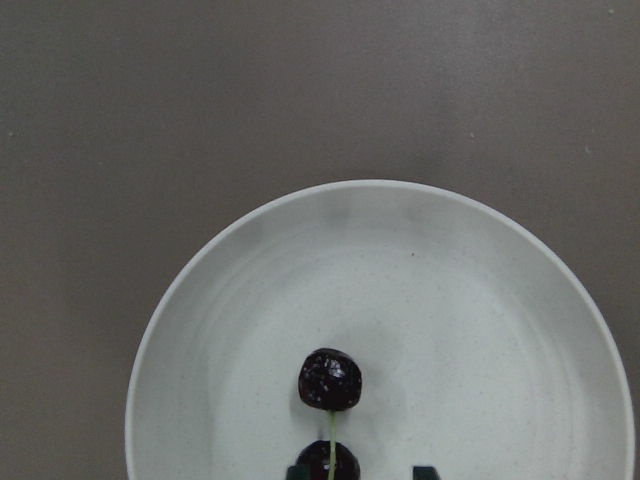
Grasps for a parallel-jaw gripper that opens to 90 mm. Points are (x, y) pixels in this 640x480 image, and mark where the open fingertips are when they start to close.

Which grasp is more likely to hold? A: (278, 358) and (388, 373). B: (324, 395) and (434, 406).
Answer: A

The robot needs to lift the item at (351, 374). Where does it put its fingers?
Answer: [[278, 371], [386, 376]]

